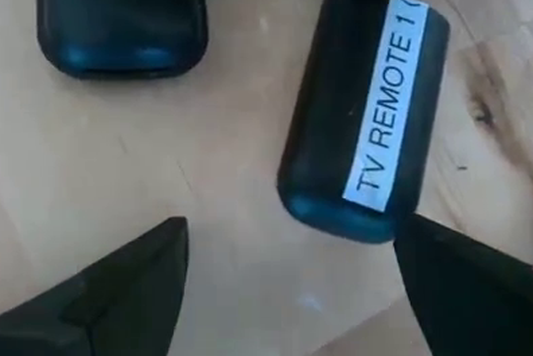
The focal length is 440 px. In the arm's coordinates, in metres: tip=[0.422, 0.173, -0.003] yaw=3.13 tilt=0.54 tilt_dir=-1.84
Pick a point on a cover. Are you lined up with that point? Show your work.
Cover: at (368, 115)
Going straight down, the gripper lands at: (292, 235)
Error right in the picture: about 0.019 m
Error up in the picture: about 0.031 m
Picture right, in the arm's axes = (cos(yaw), sin(yaw)) = (cos(3.13), sin(3.13)) = (-1.000, 0.012)
Picture up, in the arm's axes = (-sin(yaw), cos(yaw)) = (-0.012, -1.000)
Move = error right * picture right + error up * picture up = 0.019 * (-1.000, 0.012) + 0.031 * (-0.012, -1.000) = (-0.019, -0.031) m
Goal = tip + move = (0.422, 0.173) + (-0.019, -0.031) = (0.403, 0.142) m
Length of the move = sqrt((-0.019)^2 + (-0.031)^2) = 0.036 m
Lined up (within 0.02 m)? 0.036 >= 0.02, so no
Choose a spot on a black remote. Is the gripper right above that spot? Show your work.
Black remote: at (119, 0)
Going straight down, the gripper lands at: (292, 235)
Error right in the picture: about -0.046 m
Error up in the picture: about 0.054 m
Picture right, in the arm's axes = (cos(yaw), sin(yaw)) = (cos(3.13), sin(3.13)) = (-1.000, 0.012)
Picture up, in the arm's axes = (-sin(yaw), cos(yaw)) = (-0.012, -1.000)
Move = error right * picture right + error up * picture up = -0.046 * (-1.000, 0.012) + 0.054 * (-0.012, -1.000) = (0.045, -0.055) m
Goal = tip + move = (0.422, 0.173) + (0.045, -0.055) = (0.467, 0.118) m
Length of the move = sqrt(0.045^2 + (-0.055)^2) = 0.071 m
Lined up (within 0.02 m)? 0.071 >= 0.02, so no
